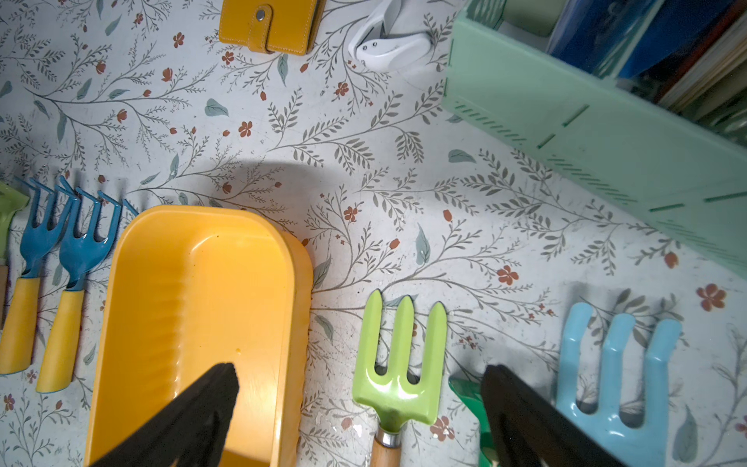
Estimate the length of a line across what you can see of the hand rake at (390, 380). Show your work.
Actual span ≈ 7.2 cm
Opposite edges: (354, 376), (440, 386)
Span in pixels = √((440 − 354)² + (386 − 376)²) = 87 px
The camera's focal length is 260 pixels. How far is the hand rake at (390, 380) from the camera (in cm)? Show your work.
Depth = focal length × actual span ÷ span in pixels = 260 × 7.2 ÷ 87 = 21.5 cm
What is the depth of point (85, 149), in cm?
32.6
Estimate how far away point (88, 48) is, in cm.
33.9
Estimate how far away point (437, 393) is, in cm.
21.2
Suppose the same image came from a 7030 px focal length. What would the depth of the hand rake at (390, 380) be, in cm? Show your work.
Depth = focal length × actual span ÷ span in pixels = 7030 × 7.2 ÷ 87 = 581.8 cm
